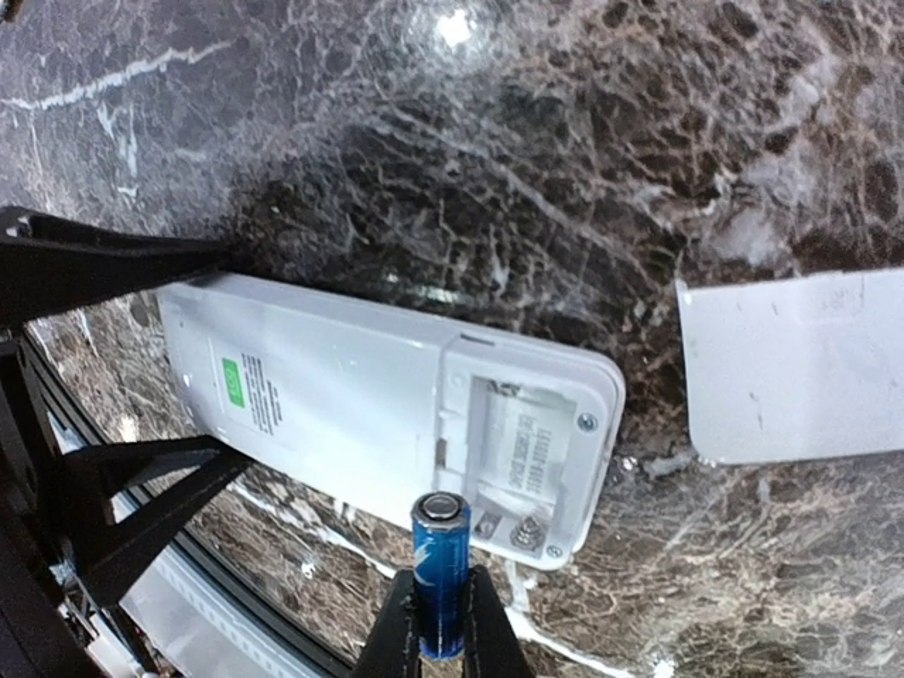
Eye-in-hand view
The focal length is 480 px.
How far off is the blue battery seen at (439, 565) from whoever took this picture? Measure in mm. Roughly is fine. 77
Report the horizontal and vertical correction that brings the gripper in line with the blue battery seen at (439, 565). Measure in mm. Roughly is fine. left 0, then up 19
